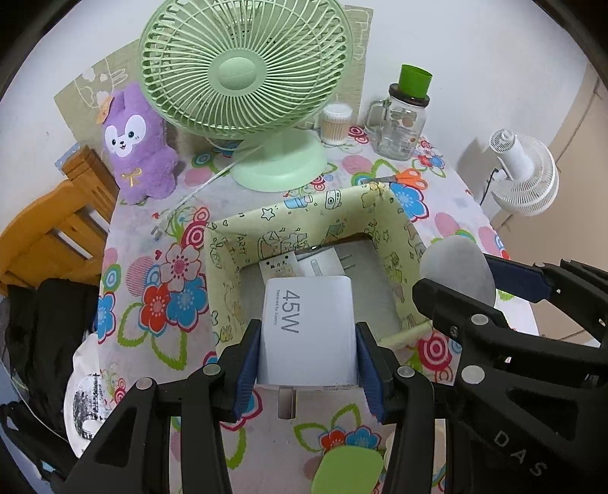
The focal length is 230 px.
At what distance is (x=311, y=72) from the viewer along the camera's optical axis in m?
0.158

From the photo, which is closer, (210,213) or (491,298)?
(491,298)

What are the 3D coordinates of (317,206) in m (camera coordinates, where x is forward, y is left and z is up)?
(0.225, -0.011, 0.058)

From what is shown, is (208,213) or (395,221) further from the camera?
(208,213)

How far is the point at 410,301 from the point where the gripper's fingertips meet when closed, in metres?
0.143

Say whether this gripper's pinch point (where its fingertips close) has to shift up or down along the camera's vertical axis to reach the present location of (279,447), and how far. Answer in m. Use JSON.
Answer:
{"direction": "down", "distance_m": 0.168}

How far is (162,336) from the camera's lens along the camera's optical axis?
25.2 centimetres

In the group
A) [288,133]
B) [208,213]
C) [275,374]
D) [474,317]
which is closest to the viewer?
[474,317]

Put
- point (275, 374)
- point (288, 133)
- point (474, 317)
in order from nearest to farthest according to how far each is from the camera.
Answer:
point (474, 317)
point (275, 374)
point (288, 133)

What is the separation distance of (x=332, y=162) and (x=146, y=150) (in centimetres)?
31.9

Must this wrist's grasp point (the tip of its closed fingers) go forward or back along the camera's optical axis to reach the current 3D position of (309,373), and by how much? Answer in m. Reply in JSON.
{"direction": "back", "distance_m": 0.038}

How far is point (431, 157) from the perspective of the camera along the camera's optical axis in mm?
406

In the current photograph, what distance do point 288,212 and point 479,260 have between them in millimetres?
170

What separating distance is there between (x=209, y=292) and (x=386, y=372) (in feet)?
0.498

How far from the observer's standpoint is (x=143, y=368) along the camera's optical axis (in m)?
0.231

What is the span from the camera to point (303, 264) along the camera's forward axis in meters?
0.263

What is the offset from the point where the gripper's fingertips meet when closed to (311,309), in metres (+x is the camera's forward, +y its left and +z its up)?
(-0.023, -0.003, 0.014)

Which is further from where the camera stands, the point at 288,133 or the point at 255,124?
the point at 288,133

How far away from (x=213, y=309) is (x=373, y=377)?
0.450 feet

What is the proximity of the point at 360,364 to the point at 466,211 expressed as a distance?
39.1 centimetres

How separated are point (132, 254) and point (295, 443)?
1.185ft

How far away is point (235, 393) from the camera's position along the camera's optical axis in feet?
0.222

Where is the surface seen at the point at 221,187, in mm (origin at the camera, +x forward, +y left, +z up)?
(359, 142, 130)

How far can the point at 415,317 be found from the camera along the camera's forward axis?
0.695 ft

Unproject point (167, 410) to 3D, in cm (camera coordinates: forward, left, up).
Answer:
(6.1, 5.0, -5.3)

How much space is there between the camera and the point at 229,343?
0.563ft

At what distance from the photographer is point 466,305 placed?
77mm
